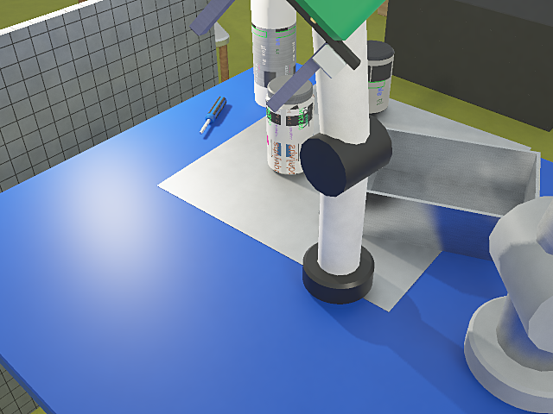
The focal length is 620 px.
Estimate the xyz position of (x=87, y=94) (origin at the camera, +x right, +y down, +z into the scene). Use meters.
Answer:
(-0.372, -0.222, 1.220)

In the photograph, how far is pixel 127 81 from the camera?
1.280 m

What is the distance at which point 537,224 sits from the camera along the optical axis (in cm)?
58.6

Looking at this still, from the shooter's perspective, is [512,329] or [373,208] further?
[373,208]

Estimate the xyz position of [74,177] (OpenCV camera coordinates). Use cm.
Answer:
(-31.4, -4.6, 96.3)

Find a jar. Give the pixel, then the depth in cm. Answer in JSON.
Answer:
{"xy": [289, 127], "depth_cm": 89.6}

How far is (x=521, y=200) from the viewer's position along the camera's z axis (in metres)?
0.896

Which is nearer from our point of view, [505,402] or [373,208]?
[505,402]

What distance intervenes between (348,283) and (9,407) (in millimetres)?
1052

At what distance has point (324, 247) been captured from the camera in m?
0.725

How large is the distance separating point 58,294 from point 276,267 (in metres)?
0.275

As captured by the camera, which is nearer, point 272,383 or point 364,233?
point 272,383

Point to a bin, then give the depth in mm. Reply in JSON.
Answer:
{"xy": [448, 184], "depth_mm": 929}

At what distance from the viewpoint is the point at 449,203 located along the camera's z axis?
0.893m

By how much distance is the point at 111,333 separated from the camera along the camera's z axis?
72.2cm

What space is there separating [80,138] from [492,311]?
88.7cm

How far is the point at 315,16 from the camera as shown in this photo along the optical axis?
39.9cm

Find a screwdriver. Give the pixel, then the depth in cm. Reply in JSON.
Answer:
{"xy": [214, 112], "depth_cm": 107.7}

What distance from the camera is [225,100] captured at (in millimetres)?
1120

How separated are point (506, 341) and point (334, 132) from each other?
0.282 metres
